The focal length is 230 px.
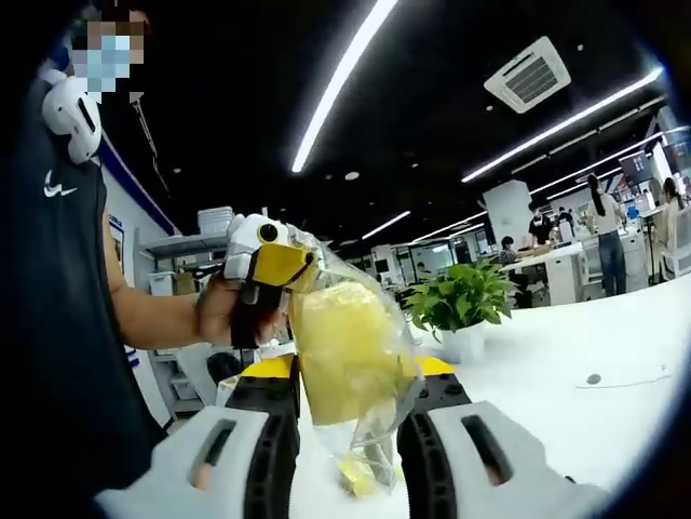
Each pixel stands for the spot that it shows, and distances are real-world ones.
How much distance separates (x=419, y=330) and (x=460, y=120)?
266.4 cm

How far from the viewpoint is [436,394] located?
0.07 meters

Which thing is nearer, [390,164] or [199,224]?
[199,224]

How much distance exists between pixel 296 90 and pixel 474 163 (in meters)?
3.24

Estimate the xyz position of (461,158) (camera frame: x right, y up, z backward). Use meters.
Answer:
(1.904, 1.614, -3.203)

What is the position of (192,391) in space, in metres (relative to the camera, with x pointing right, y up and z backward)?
(-1.716, -1.517, -1.756)

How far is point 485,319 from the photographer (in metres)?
0.57

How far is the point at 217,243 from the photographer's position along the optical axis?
2.19 metres

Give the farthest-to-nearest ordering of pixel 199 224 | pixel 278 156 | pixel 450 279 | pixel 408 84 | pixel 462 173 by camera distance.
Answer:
pixel 462 173
pixel 278 156
pixel 199 224
pixel 408 84
pixel 450 279

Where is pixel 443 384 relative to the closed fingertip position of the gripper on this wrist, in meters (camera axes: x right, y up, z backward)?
(0.030, 0.000, 0.047)

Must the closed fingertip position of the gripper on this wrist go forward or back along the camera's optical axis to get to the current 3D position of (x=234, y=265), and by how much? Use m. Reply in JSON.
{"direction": "forward", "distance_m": 0.047}

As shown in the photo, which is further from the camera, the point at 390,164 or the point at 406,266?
the point at 406,266

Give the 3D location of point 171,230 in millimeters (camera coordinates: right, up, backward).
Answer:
(-2859, 401, -2881)

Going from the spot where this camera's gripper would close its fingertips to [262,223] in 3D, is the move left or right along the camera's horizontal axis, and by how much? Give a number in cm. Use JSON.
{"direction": "left", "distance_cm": 11.1}

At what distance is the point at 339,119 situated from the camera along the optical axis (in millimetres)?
2223

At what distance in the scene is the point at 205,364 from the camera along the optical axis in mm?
1131

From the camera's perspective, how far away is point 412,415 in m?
0.07

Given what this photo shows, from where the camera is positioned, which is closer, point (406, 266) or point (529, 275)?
point (529, 275)

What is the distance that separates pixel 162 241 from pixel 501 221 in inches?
238.30

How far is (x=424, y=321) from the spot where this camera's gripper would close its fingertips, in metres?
0.64

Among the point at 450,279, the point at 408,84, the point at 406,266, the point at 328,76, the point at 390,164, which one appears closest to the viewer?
the point at 450,279

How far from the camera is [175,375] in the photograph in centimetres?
182.5

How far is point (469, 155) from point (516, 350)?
11.624 feet

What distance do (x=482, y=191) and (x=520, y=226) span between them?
1.30 m

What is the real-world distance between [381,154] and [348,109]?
1017 millimetres

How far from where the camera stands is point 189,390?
1.74m

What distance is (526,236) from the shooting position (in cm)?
380.4
